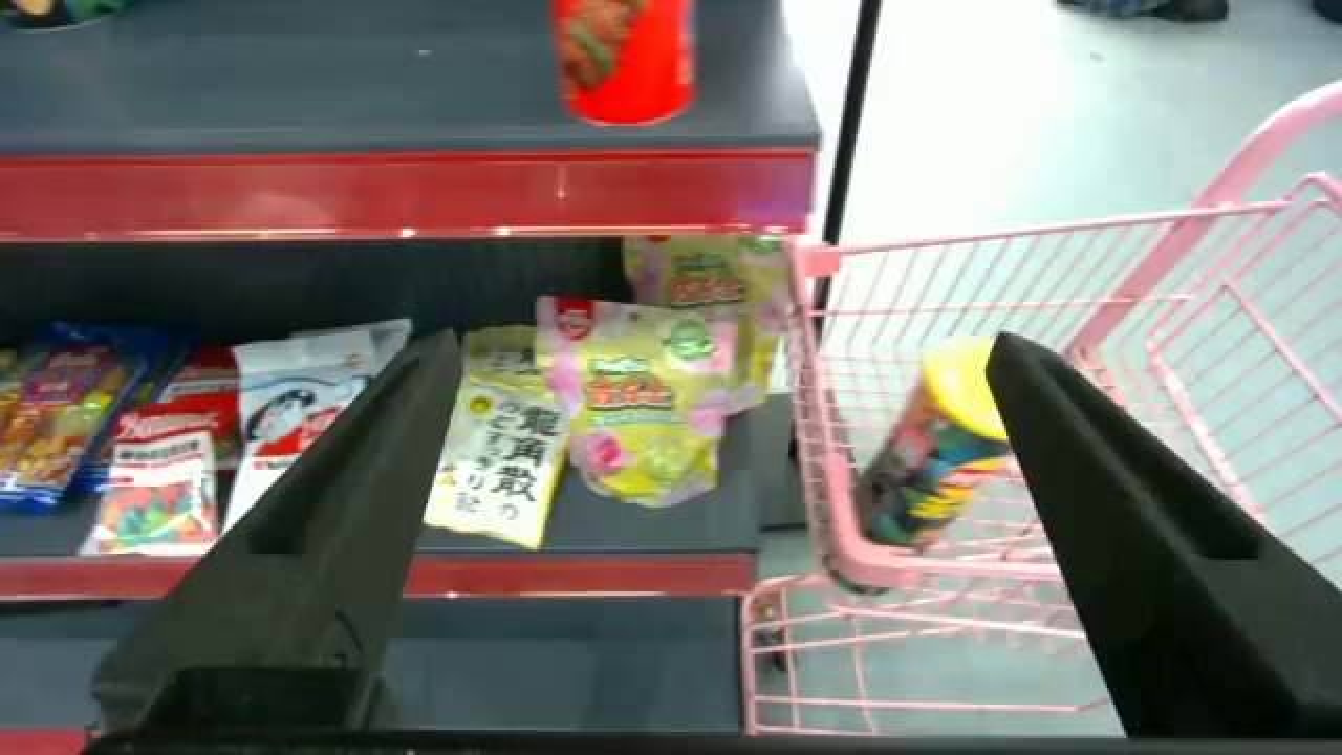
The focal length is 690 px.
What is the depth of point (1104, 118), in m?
2.294
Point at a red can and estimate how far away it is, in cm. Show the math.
Position in the image: (621, 38)
Opposite edges: (558, 61), (693, 61)
Size in pixels = 693 - 558 = 135 px
Physical size ≈ 6.3 cm
Depth = focal length × physical size / size in pixels = 690 × 6.3 / 135 = 32.2 cm
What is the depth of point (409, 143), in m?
0.327
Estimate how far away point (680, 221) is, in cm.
33.6
